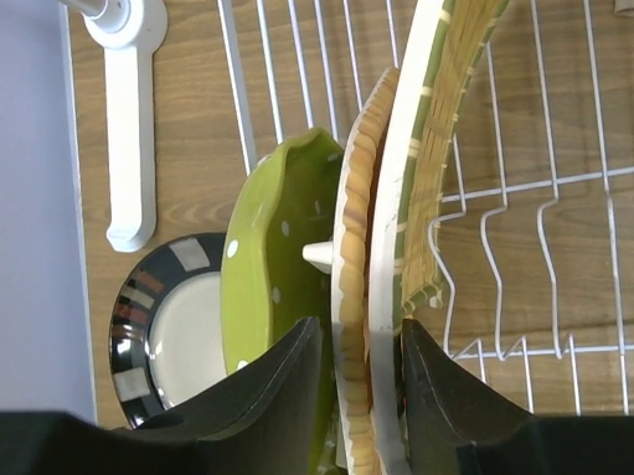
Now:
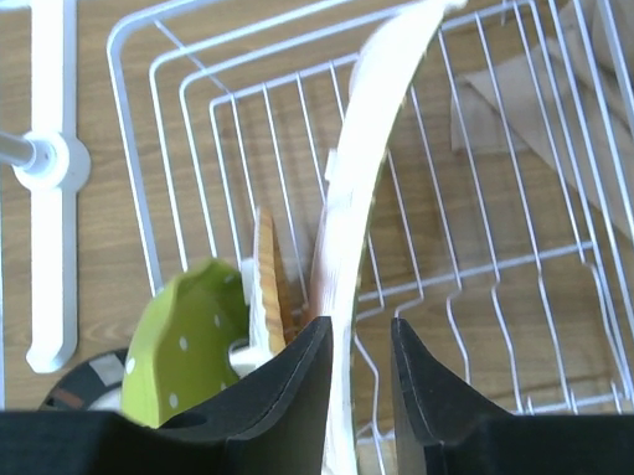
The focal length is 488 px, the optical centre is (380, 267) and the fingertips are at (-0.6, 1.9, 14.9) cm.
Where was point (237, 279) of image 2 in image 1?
[339, 159]
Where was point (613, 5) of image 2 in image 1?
out of view
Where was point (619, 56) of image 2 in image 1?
out of view
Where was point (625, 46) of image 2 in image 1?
out of view
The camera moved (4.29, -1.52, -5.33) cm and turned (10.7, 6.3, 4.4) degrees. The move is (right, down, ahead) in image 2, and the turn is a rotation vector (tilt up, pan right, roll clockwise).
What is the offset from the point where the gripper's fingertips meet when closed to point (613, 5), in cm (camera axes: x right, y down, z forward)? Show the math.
Match in image 1: out of view, so can't triangulate
Depth by eye ~ 26.7 cm
Right of the camera ~ 12.9 cm
Down from the camera ~ -14.6 cm
From the fingertips = (right, down, depth) - fingertips = (12.9, -14.6, 26.7) - (-0.6, 1.9, 14.9) = (13.5, -16.5, 11.8) cm
Between the fingers? no
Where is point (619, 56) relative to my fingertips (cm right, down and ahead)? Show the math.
Match in image 1: out of view, so can't triangulate
Depth by eye ~ 26.7 cm
Right of the camera ~ 13.3 cm
Down from the camera ~ -11.7 cm
From the fingertips = (right, down, depth) - fingertips = (13.3, -11.7, 26.7) - (-0.6, 1.9, 14.9) = (13.9, -13.6, 11.8) cm
Between the fingers? no
